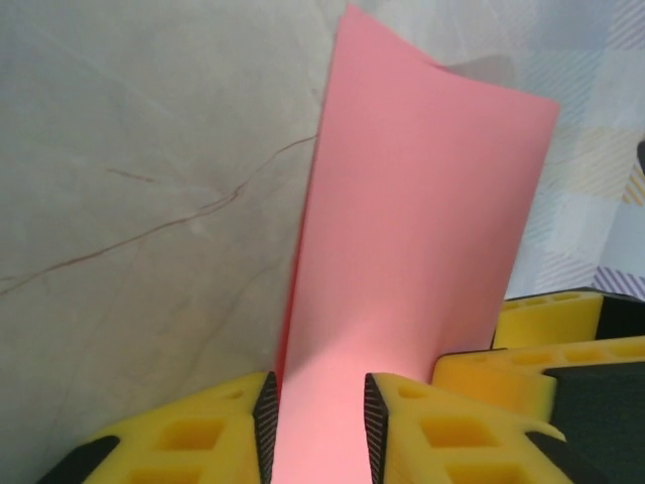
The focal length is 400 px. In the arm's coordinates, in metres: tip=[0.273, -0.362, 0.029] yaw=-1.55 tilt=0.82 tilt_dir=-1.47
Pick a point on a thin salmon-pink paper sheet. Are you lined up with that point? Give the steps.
Thin salmon-pink paper sheet: at (428, 161)
Spot straight below the gripper: (295, 376)
Offset right in the image ~ 0.050 m
Offset up in the image ~ 0.047 m
Image right, in the arm's axes = (cos(yaw), sin(yaw)) = (cos(-1.55), sin(-1.55)) = (0.021, -1.000)
Image up, in the arm's axes = (-sin(yaw), cos(yaw)) = (1.000, 0.021)
Move = offset right * image right + offset up * image up = 0.050 * (0.021, -1.000) + 0.047 * (1.000, 0.021) = (0.048, -0.049) m
Target = tip + move = (0.273, -0.362) + (0.048, -0.049) = (0.321, -0.411) m
Distance to move = sqrt(0.048**2 + (-0.049)**2) = 0.069 m
Lined up (within 0.02 m)? 0.069 >= 0.02, so no
